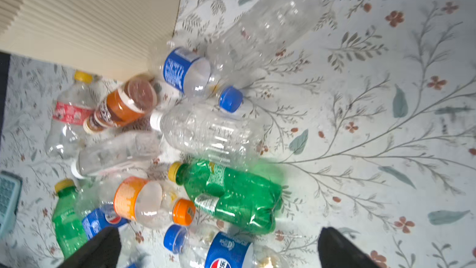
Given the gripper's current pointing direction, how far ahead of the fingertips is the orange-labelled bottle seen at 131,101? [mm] 226 mm
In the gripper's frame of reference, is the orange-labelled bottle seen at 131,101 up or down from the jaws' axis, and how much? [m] 0.026 m down
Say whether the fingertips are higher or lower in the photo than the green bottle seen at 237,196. Lower
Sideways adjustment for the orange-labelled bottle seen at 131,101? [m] 0.128 m to the left
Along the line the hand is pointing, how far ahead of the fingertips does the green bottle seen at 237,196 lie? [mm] 118 mm
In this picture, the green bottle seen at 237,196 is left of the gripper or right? Right
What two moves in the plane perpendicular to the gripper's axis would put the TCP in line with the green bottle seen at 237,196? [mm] 23 mm to the right; 96 mm down
